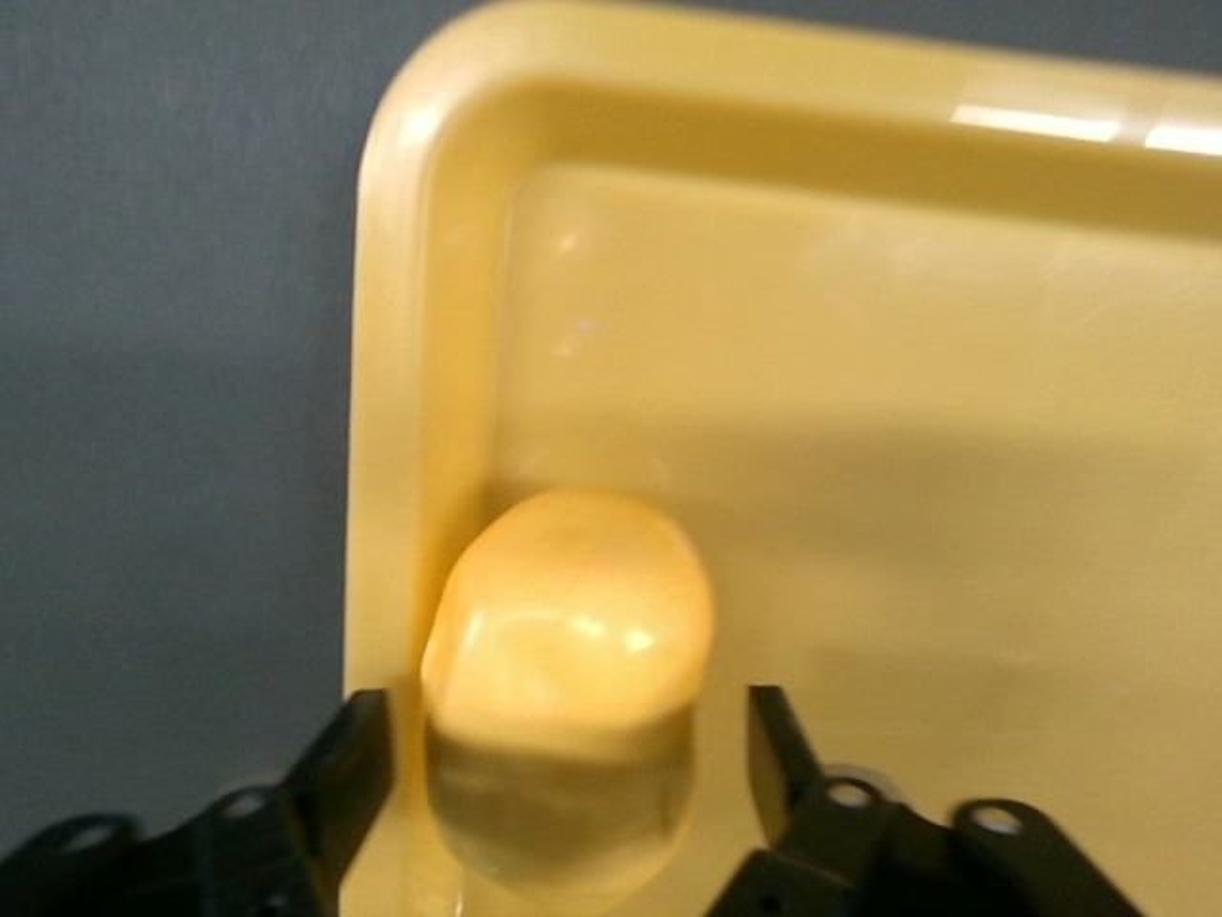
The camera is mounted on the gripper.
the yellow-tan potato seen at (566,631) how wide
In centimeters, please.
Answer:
6 cm
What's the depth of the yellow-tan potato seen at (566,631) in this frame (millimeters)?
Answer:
137 mm
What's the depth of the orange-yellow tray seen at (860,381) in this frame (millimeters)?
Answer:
178 mm
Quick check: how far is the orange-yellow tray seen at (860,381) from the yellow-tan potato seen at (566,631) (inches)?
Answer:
4 in
